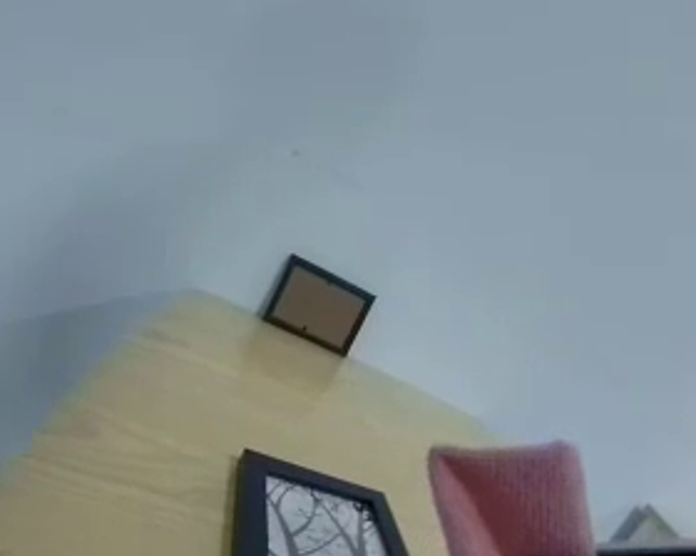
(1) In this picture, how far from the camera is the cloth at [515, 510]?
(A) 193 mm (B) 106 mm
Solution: B
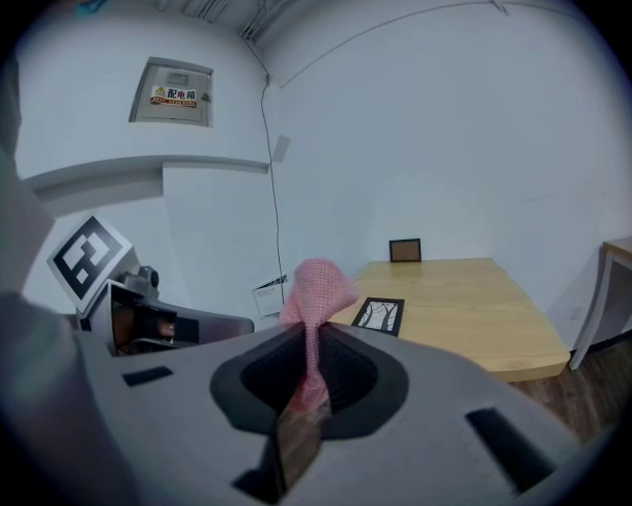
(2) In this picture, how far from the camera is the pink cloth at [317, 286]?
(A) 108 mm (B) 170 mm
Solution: A
